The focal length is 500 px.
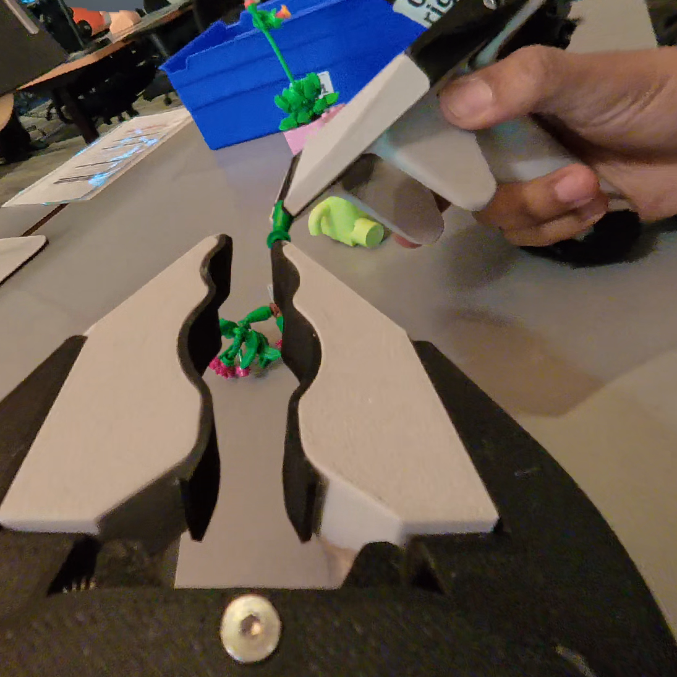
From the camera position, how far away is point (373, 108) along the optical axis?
6.27 inches

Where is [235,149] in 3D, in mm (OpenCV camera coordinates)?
(-117, -210, 516)

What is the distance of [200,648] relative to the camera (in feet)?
0.17

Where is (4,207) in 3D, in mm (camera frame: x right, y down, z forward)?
(-479, -189, 625)

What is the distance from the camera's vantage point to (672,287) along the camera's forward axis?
0.759 feet

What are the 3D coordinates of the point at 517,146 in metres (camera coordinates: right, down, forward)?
(0.069, -0.079, 0.207)

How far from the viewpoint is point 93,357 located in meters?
0.09

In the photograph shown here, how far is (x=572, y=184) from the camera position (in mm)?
200

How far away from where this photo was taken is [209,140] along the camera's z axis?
1.721ft

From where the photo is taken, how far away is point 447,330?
0.24m

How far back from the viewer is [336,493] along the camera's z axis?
72 millimetres

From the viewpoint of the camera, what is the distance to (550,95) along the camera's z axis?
18.0 cm

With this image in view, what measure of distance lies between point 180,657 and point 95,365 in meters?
0.05

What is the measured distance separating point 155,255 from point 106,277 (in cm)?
4.4
